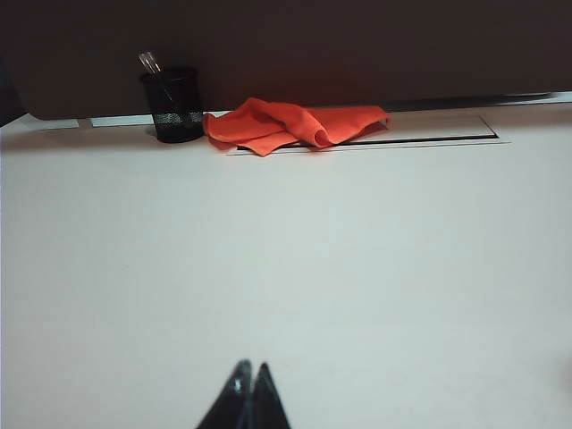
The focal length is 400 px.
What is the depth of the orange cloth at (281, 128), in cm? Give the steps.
Real span ≈ 26.4 cm
Opposite edges: (203, 123), (367, 134)
Apparent span = √((367 − 203)² + (134 − 123)²) = 164 px
Depth = focal length × real span / apparent span = 400 × 26.4 / 164 = 64.4 cm
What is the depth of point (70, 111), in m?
0.73
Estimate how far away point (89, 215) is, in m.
0.47
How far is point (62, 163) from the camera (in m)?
0.62
